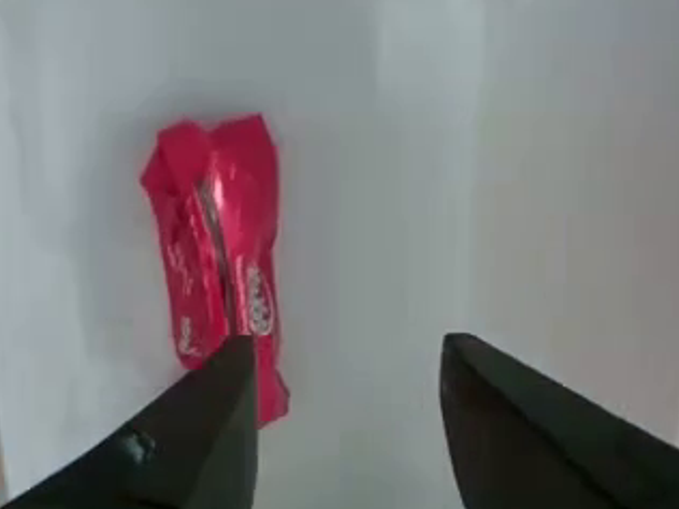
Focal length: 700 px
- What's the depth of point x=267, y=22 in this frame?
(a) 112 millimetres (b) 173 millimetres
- b
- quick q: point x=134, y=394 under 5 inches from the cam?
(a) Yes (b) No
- b
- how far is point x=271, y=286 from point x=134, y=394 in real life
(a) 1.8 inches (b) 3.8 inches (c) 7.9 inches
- a
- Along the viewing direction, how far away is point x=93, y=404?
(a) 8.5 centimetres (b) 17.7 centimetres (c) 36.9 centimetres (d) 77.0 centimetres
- b
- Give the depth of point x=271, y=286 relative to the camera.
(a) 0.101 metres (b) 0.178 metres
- b
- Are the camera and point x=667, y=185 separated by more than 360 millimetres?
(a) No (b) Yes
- a
